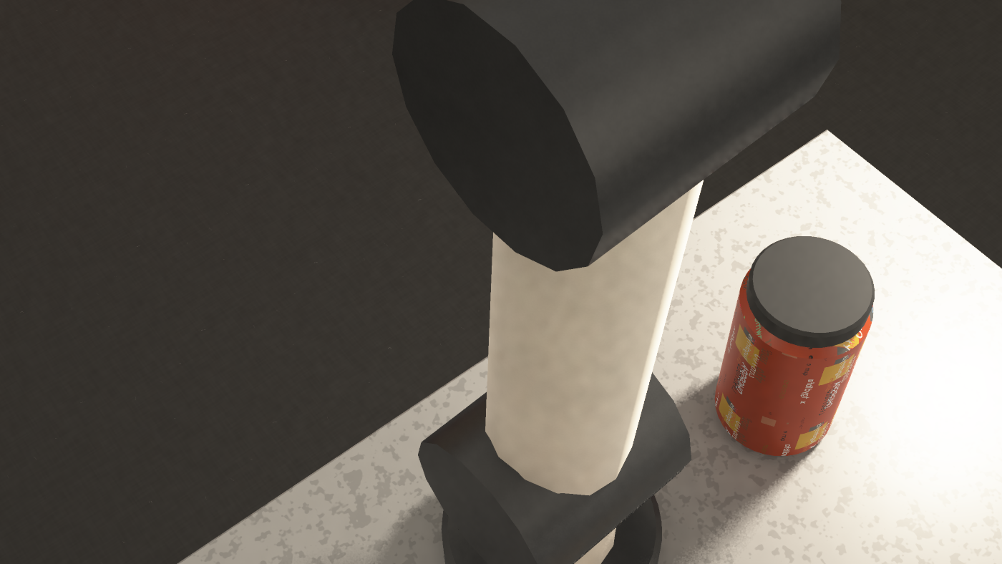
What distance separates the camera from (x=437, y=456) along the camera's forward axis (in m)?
0.691

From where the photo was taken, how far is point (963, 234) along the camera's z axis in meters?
2.011

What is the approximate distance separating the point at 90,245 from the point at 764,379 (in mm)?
1491

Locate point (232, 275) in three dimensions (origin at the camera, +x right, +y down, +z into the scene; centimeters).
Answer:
(-41.8, -1.1, 198.7)

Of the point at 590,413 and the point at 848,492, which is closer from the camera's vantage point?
the point at 590,413

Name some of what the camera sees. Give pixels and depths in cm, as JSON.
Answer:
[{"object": "jar", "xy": [793, 344], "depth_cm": 74.8}]

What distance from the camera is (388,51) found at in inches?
89.15

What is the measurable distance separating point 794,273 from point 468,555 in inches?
10.25

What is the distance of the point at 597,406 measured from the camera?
582 mm

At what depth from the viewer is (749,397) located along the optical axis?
0.807 meters

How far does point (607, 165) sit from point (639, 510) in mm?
452

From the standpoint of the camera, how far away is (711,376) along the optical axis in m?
0.891

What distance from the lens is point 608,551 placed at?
0.778 meters

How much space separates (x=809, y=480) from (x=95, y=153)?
1.604 meters

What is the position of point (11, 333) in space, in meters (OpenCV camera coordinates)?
(-0.740, 0.079, 1.930)

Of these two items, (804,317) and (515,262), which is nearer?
(515,262)

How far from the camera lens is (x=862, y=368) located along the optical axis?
35.13 inches

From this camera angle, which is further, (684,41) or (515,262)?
(515,262)
